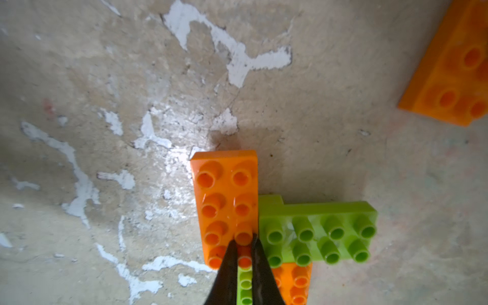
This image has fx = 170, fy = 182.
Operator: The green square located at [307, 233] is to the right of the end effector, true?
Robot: Yes.
